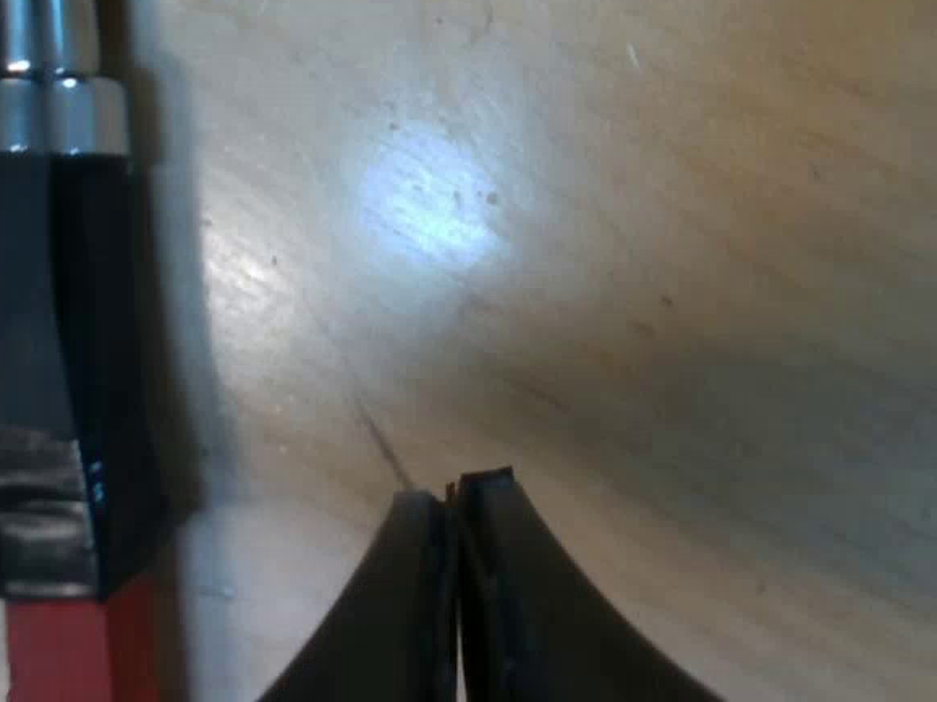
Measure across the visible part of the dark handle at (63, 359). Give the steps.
True size: about 7.0 cm
Edges: (62, 157), (66, 595)
Apparent size = sqrt((66 - 62)^2 + (595 - 157)^2) = 438 px
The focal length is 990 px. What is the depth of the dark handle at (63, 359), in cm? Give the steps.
Distance from the camera = focal length * true size / apparent size = 990 * 7.0 / 438 = 15.8 cm
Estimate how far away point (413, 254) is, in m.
0.17
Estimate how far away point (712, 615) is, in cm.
17.2
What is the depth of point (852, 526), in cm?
16.5
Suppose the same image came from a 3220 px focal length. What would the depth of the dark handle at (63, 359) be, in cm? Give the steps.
Distance from the camera = focal length * true size / apparent size = 3220 * 7.0 / 438 = 51.5 cm
